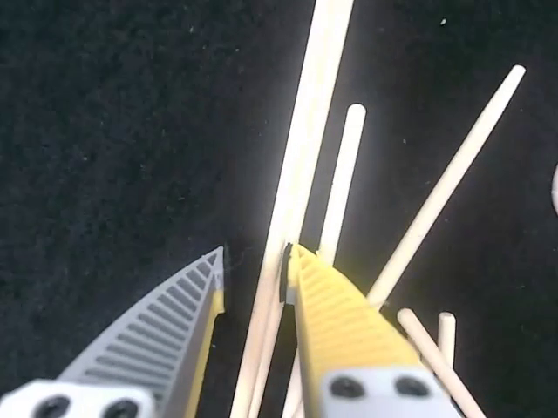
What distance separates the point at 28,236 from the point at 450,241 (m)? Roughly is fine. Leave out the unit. 0.14
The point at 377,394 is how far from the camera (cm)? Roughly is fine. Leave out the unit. 7
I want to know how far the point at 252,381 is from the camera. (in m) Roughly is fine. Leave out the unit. 0.13
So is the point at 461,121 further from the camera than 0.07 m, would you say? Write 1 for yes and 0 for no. 1
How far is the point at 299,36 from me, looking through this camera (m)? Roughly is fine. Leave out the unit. 0.12
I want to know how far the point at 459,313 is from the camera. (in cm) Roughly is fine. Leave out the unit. 14
